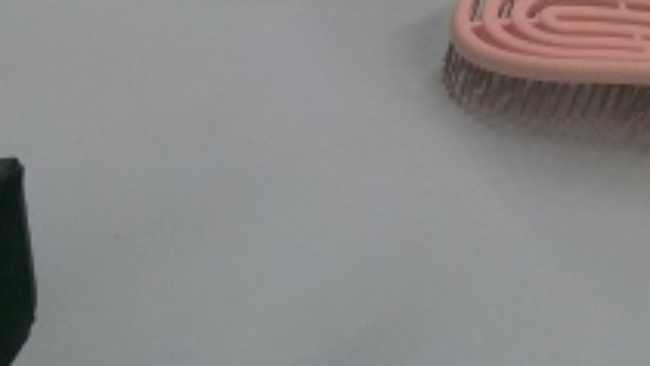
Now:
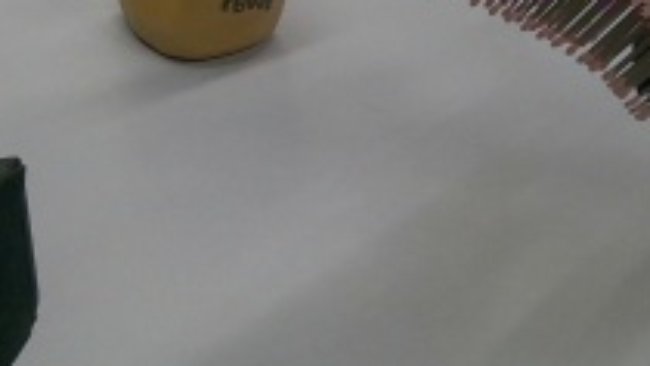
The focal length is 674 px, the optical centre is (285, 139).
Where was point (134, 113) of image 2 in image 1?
out of view
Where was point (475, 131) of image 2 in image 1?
out of view
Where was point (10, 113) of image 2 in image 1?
out of view
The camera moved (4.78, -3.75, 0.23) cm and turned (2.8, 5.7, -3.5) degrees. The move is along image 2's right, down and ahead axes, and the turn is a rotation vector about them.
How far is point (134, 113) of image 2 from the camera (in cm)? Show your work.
Same point in image 1: out of view, so can't triangulate
Estimated depth ≈ 29.3 cm
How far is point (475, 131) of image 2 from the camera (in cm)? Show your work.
Same point in image 1: out of view, so can't triangulate
Estimated depth ≈ 33.4 cm
